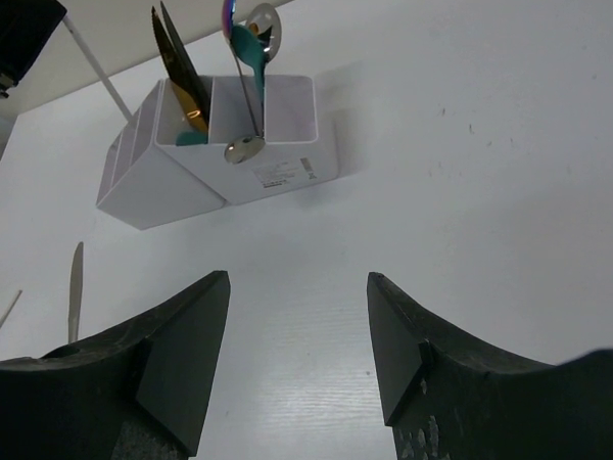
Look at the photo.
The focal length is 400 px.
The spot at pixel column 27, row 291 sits 58.4 cm from the camera.
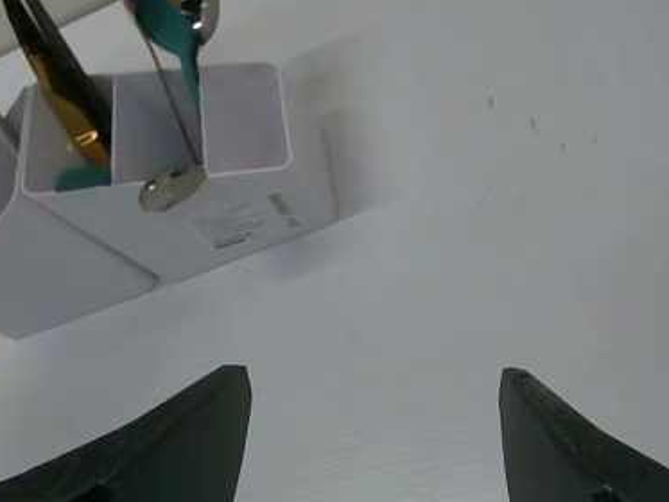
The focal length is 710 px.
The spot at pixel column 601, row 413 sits 35.8 cm from the camera.
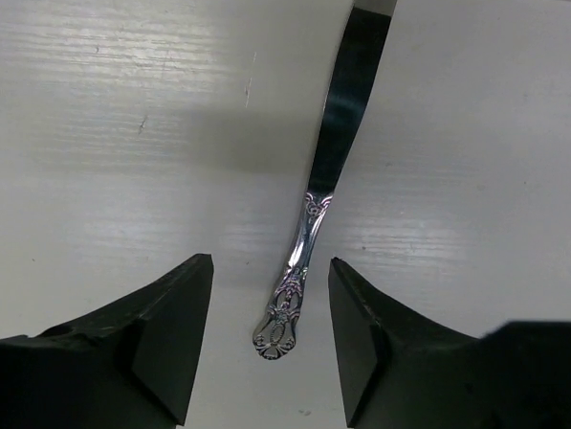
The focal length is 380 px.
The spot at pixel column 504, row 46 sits 17.4 cm from the camera.
